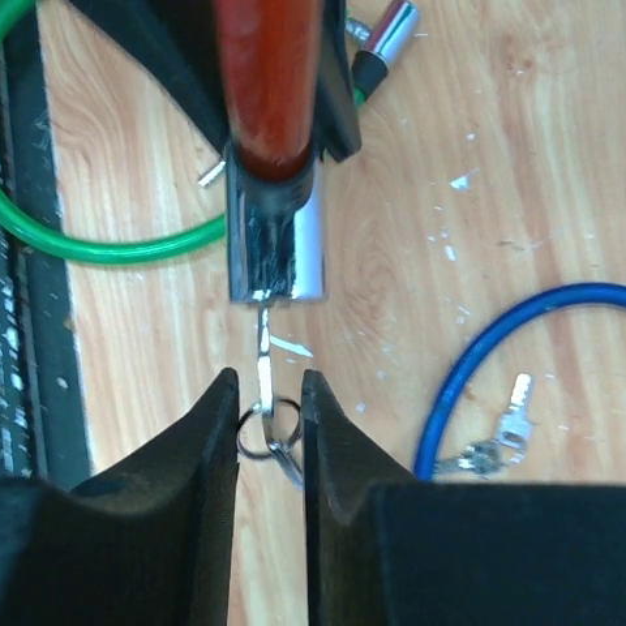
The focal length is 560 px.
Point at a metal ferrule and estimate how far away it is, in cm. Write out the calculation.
Location: (273, 209)
Opposite edges: (227, 227), (323, 225)
Span in pixels = √((323 − 227)² + (227 − 225)²) = 96 px
Physical span ≈ 2.1 cm
Depth = focal length × physical span ÷ span in pixels = 560 × 2.1 ÷ 96 = 12.2 cm
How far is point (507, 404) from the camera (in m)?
0.310
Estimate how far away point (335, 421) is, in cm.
10.4
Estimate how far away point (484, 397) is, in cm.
31.0
